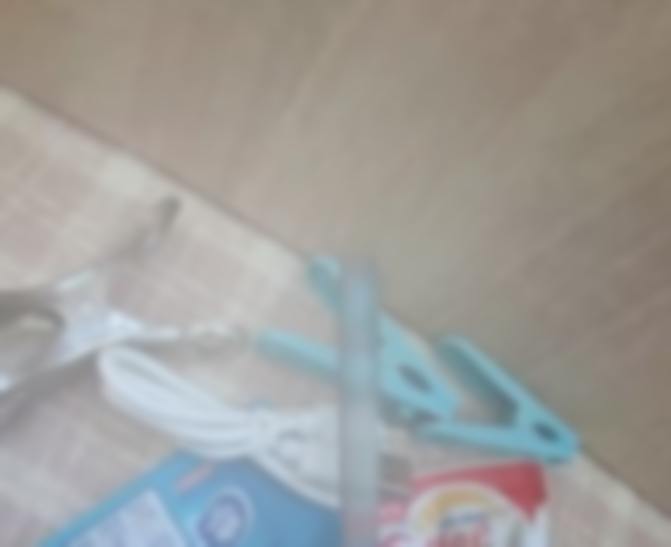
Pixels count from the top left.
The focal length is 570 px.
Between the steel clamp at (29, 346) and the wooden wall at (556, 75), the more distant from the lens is the steel clamp.
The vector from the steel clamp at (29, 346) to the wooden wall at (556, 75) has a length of 0.107 meters.
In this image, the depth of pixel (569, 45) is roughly 0.076 meters.
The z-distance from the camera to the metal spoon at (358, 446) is 0.114 meters.
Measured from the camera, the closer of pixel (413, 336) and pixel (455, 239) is pixel (455, 239).
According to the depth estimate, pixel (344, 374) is 0.122 meters from the camera.
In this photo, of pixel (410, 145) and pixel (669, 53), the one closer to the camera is pixel (669, 53).
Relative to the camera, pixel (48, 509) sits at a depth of 0.095 meters.
